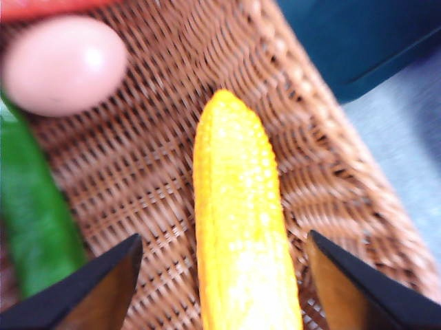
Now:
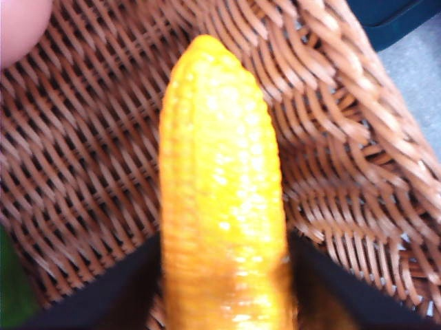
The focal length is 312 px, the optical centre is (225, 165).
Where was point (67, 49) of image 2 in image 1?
[129, 97]
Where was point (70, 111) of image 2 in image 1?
[127, 138]
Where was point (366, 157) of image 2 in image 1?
[333, 172]
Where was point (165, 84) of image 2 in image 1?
[195, 122]
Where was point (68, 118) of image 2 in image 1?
[125, 144]
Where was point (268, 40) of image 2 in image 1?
[267, 95]
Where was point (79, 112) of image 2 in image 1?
[133, 140]
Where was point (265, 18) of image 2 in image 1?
[266, 81]
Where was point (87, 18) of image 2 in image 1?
[144, 77]
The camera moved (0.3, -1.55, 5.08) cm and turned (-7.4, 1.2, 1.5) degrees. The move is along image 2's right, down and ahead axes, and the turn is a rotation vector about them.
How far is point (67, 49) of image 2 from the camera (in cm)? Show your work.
Same point in image 1: (129, 97)
Lens distortion: small
Corrected for the turn = (129, 97) rotated by (7.4, -1.2, -1.5) degrees = (116, 55)
Parallax in x = 116 - 67 = 49 px
Pixels from centre = 116 - 225 = -109 px
Depth = (focal length · move right - pixels from centre · move ahead) / parallax = (312 · 0.3 - (-109) · 5.08) / 49 = (93.6 - (-553.72)) / 49 = 647.32 / 49 = 13.2 cm
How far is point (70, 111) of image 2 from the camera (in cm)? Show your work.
Same point in image 1: (127, 138)
Lens distortion: small
Corrected for the turn = (127, 138) rotated by (7.4, -1.2, -1.5) degrees = (117, 99)
Parallax in x = 117 - 70 = 47 px
Pixels from centre = 117 - 225 = -108 px
Depth = (focal length · move right - pixels from centre · move ahead) / parallax = (312 · 0.3 - (-108) · 5.08) / 47 = (93.6 - (-548.64)) / 47 = 642.24 / 47 = 13.7 cm
